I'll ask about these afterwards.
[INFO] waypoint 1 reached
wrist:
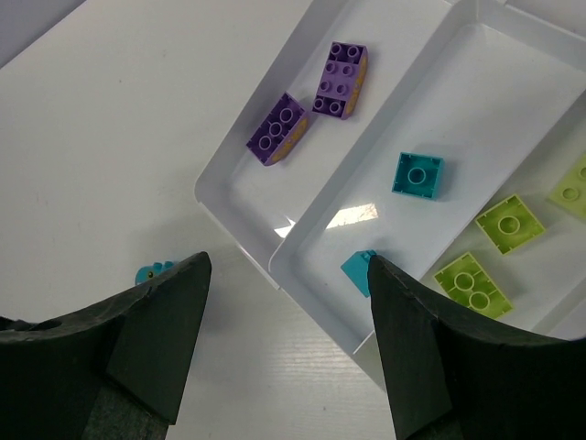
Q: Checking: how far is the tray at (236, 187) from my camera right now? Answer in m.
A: ~0.372 m
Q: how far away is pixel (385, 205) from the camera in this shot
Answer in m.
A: ~0.299 m
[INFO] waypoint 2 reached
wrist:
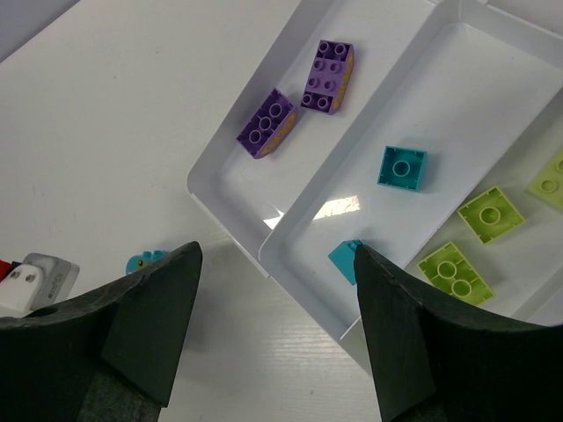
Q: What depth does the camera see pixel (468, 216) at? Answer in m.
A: ~0.247 m
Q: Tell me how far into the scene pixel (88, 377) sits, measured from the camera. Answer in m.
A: ~0.069 m
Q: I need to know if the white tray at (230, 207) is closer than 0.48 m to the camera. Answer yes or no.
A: Yes
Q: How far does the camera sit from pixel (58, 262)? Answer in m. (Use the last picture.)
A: ~0.263 m
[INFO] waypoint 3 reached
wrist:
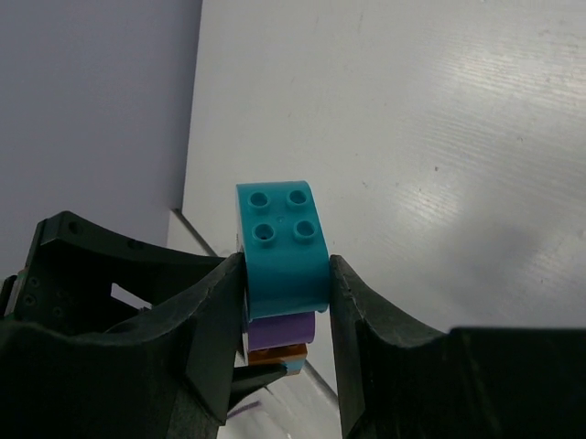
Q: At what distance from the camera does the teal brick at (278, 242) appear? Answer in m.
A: ~0.139 m
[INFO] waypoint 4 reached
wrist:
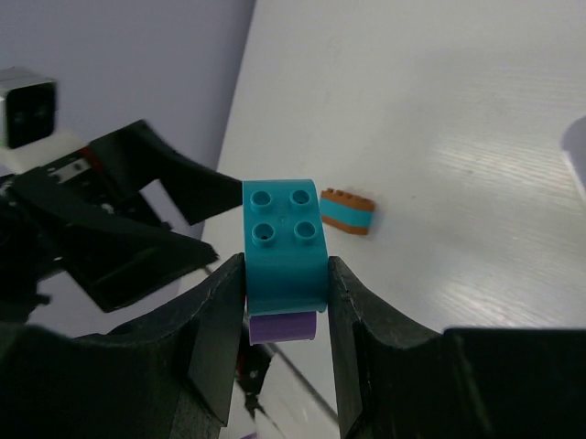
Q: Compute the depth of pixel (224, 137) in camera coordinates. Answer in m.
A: ~0.816 m
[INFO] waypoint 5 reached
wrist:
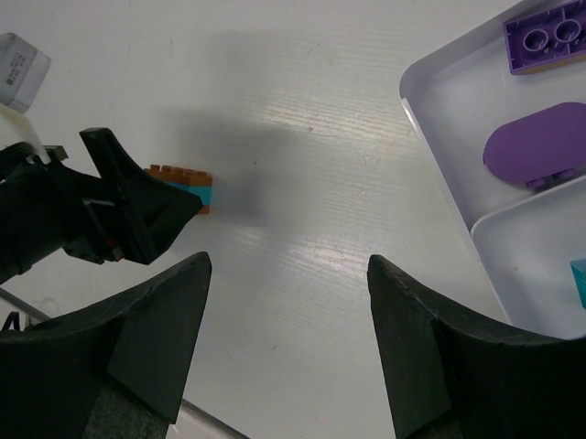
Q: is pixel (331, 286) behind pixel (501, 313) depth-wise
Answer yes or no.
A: Yes
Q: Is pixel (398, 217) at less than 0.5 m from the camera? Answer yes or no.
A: Yes
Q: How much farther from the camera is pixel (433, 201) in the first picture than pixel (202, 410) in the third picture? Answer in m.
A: 0.200 m
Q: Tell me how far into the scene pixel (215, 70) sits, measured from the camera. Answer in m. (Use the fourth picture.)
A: ~0.762 m
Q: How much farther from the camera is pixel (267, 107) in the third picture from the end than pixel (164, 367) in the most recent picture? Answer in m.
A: 0.358 m
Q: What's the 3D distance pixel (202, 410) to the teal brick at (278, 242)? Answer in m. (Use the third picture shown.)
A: ~0.068 m
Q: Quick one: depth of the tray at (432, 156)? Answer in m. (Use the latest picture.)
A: ~0.228 m
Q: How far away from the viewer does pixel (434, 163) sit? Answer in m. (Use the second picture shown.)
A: ~0.277 m
